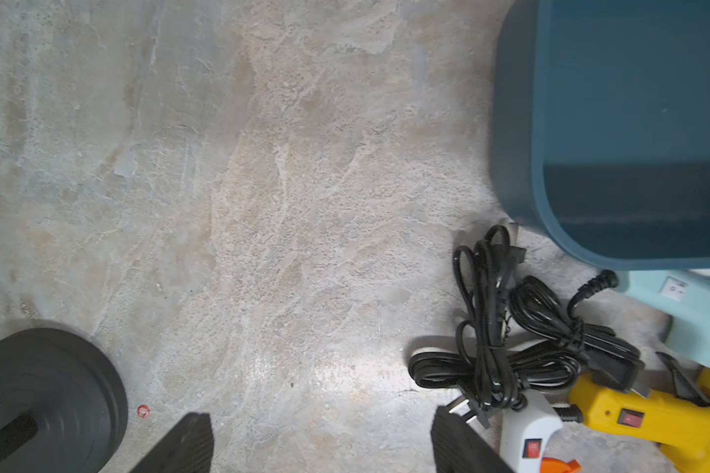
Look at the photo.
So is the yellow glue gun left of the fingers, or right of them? From the hand's current position, the yellow glue gun is to the right.
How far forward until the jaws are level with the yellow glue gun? The gripper's remaining advance to be level with the yellow glue gun is 8.0 centimetres.
